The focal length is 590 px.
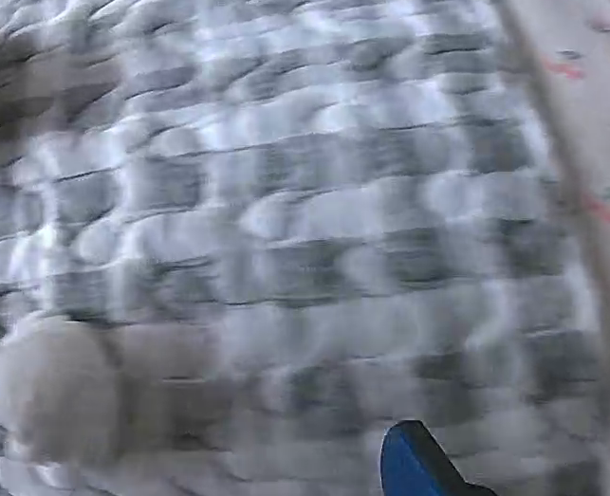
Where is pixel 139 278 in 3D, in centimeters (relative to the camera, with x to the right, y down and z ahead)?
(-4.4, 0.8, 15.3)

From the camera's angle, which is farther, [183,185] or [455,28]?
[455,28]

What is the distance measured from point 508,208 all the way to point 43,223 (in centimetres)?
13.5

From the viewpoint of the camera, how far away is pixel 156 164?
0.167 meters

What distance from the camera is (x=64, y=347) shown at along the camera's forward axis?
0.430ft

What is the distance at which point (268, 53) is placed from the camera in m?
0.182

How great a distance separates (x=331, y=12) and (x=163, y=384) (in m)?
0.132

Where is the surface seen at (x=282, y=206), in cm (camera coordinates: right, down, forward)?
(-0.6, -1.1, 16.0)

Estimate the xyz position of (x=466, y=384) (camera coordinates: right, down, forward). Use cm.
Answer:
(4.1, 3.3, 14.0)

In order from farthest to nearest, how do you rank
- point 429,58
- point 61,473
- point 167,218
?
1. point 429,58
2. point 167,218
3. point 61,473

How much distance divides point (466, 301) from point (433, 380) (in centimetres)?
2.3

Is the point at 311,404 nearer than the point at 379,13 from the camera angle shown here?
Yes

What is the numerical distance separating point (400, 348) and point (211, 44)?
0.376 feet

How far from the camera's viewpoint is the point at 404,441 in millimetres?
107

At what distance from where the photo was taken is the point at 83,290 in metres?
0.152

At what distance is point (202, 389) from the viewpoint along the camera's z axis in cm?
14.1

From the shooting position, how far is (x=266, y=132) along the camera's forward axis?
17.0 cm

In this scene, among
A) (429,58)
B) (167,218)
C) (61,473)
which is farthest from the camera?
(429,58)

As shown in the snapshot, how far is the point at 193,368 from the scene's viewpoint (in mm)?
143

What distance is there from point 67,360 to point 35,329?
0.015 m

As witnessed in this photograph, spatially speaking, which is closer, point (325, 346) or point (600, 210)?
point (325, 346)

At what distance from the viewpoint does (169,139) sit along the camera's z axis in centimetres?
17.0

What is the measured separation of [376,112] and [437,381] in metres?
0.080
